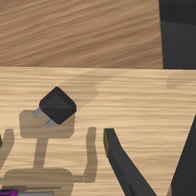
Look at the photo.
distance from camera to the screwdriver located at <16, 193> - 282 millimeters
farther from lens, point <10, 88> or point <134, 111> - point <134, 111>
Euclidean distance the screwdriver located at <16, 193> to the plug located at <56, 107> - 183 millimeters
